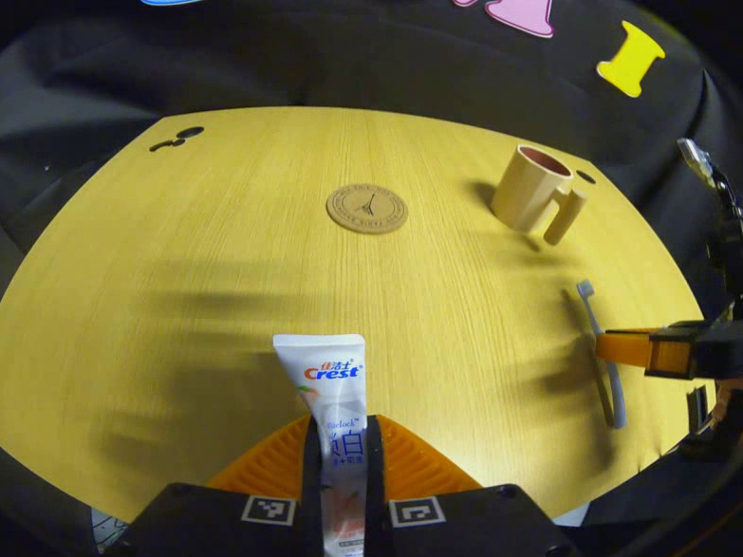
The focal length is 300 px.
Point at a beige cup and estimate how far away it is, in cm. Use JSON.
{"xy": [535, 182], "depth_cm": 27.3}
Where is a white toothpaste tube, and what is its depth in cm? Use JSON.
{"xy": [321, 358], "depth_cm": 11.9}
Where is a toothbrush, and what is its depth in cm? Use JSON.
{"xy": [582, 287], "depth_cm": 26.6}
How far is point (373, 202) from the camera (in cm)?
33.2
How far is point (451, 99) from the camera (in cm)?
46.8
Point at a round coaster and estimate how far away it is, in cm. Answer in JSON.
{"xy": [367, 208], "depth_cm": 32.5}
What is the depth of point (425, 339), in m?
0.238
